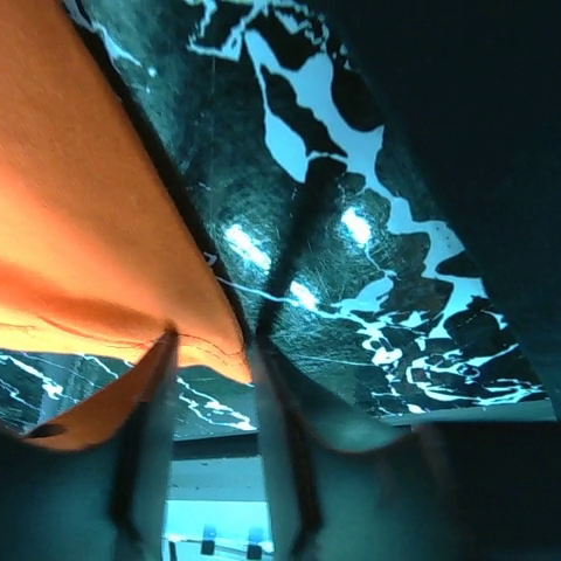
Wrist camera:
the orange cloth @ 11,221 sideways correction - 4.4 cm to the left
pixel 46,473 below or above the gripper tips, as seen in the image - below
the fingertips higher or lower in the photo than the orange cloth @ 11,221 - lower
